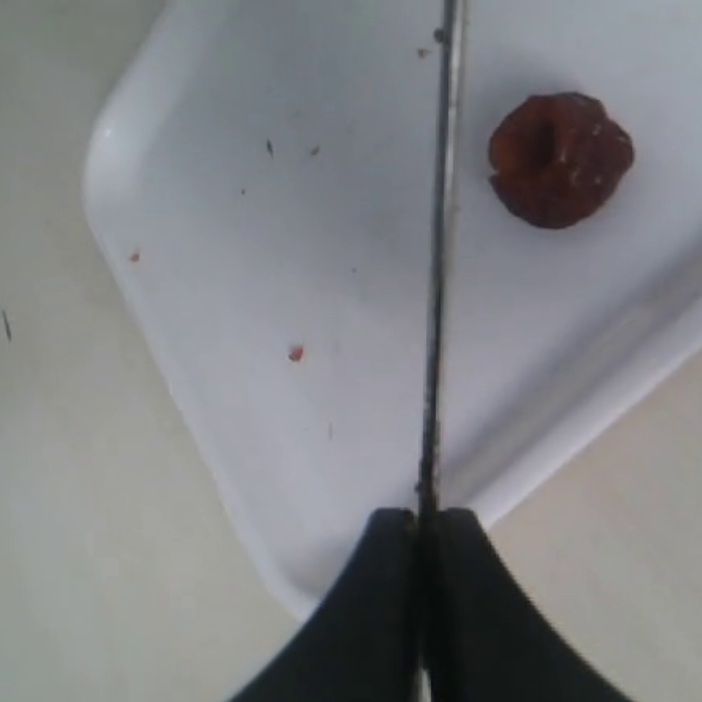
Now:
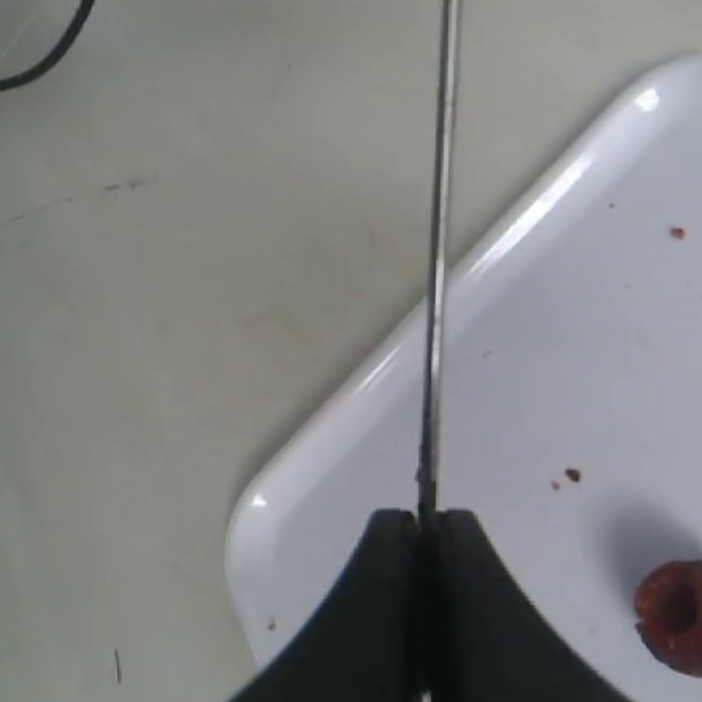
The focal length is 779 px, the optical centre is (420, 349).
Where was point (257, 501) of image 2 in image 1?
[108, 128]
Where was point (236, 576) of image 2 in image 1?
[97, 212]
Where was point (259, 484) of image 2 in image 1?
[108, 113]
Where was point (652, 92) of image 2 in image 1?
out of view
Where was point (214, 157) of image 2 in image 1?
out of view
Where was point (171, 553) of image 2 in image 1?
[40, 205]
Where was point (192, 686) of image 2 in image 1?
[74, 332]
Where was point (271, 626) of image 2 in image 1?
[135, 257]
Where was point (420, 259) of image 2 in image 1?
out of view
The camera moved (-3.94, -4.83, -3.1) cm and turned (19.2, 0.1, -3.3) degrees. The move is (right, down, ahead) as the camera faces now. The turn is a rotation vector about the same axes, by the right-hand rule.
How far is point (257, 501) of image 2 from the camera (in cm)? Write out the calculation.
Same point in image 1: (108, 128)
Lens distortion: small
Corrected for the turn = (108, 128) rotated by (-19.2, -0.1, 3.3) degrees = (124, 378)
Disparity in x = 124 - 257 = -133 px
Pixels from centre = 124 - 420 = -296 px
Depth = (focal length × move right - pixels from centre × move ahead) / disparity = (779 × (-3.94) - (-296) × (-3.1)) / (-133) = (-3069.26 - 917.6) / (-133) = -3986.86 / (-133) = 30.0 cm
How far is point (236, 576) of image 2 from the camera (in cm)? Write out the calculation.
Same point in image 1: (97, 212)
Lens distortion: small
Corrected for the turn = (97, 212) rotated by (-19.2, -0.1, 3.3) degrees = (98, 457)
Disparity in x = 98 - 236 = -138 px
Pixels from centre = 98 - 420 = -322 px
Depth = (focal length × move right - pixels from centre × move ahead) / disparity = (779 × (-3.94) - (-322) × (-3.1)) / (-138) = (-3069.26 - 998.2) / (-138) = -4067.46 / (-138) = 29.5 cm
